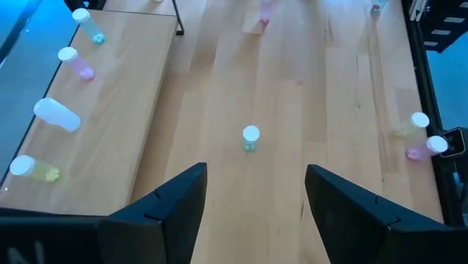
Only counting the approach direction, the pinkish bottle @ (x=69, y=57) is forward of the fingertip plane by 11.9 in.
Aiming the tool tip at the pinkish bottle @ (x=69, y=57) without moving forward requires 11.1 in left and 1.7 in up.
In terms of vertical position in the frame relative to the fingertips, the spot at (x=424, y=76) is further up.
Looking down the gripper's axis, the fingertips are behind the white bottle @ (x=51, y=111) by 9.5 in.
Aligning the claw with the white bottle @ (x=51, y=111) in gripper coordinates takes 11.3 in left and 1.3 in down.
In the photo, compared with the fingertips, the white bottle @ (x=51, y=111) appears higher.
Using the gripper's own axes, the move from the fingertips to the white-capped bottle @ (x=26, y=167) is 11.4 in left, 3.7 in down and 7.1 in forward.
